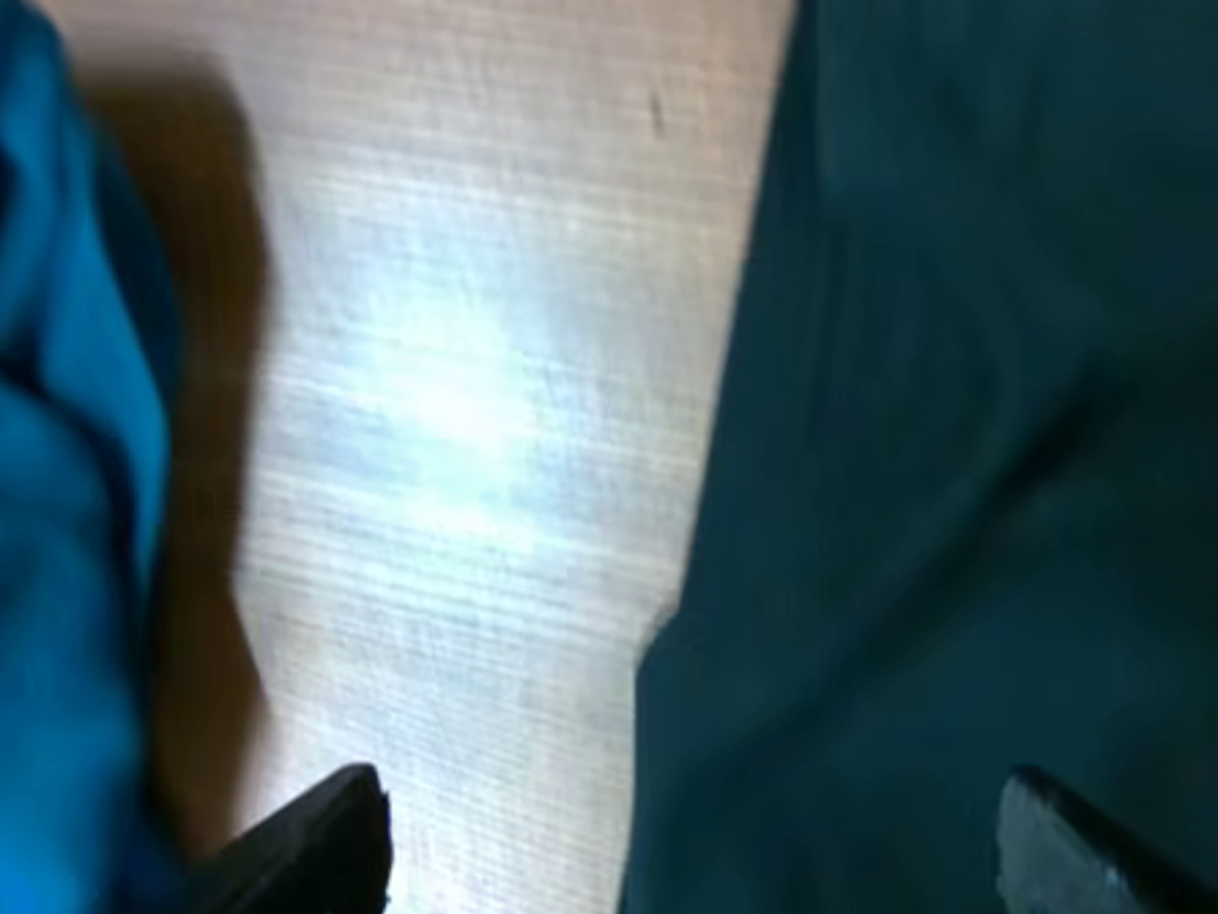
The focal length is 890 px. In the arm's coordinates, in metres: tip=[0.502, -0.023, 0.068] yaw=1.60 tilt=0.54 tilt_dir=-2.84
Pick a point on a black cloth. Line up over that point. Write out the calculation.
Black cloth: at (1131, 537)
Spot straight below the gripper: (757, 695)
Offset right in the picture ≈ 0.068 m
Offset up in the picture ≈ 0.030 m
Picture right, in the arm's axes = (cos(yaw), sin(yaw)) = (cos(1.60), sin(1.60)) = (-0.029, 1.000)
Picture up, in the arm's axes = (-sin(yaw), cos(yaw)) = (-1.000, -0.029)
Move = offset right * picture right + offset up * picture up = 0.068 * (-0.029, 1.000) + 0.030 * (-1.000, -0.029) = (-0.032, 0.067) m
Target = tip + move = (0.502, -0.023) + (-0.032, 0.067) = (0.470, 0.044) m
Distance to move = sqrt((-0.032)^2 + 0.067^2) = 0.074 m
Lined up to begin with (within 0.02 m)? 0.074 >= 0.02, so no
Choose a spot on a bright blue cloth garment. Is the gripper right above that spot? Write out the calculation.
Bright blue cloth garment: at (1, 329)
Spot straight below the gripper: (757, 695)
Offset right in the picture ≈ -0.141 m
Offset up in the picture ≈ 0.067 m
Picture right, in the arm's axes = (cos(yaw), sin(yaw)) = (cos(1.60), sin(1.60)) = (-0.029, 1.000)
Picture up, in the arm's axes = (-sin(yaw), cos(yaw)) = (-1.000, -0.029)
Move = offset right * picture right + offset up * picture up = -0.141 * (-0.029, 1.000) + 0.067 * (-1.000, -0.029) = (-0.063, -0.143) m
Target = tip + move = (0.502, -0.023) + (-0.063, -0.143) = (0.439, -0.166) m
Distance to move = sqrt((-0.063)^2 + (-0.143)^2) = 0.156 m
Lined up (within 0.02 m)? 0.156 >= 0.02, so no
